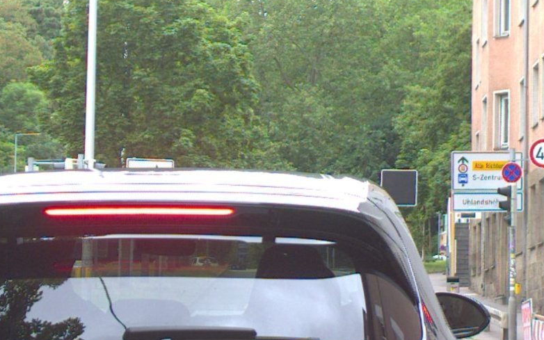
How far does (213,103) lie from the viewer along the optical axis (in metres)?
61.6

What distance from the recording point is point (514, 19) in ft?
214

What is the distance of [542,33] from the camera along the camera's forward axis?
5955 cm

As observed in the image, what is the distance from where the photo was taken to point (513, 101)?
64.9 m

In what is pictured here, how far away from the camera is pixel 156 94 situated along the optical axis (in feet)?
202

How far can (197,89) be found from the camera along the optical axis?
2462 inches

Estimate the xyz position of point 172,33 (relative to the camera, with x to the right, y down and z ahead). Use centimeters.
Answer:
(-260, -352, 6220)

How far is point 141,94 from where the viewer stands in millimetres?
61061

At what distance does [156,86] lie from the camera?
62.8 m

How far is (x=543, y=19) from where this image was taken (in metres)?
59.3
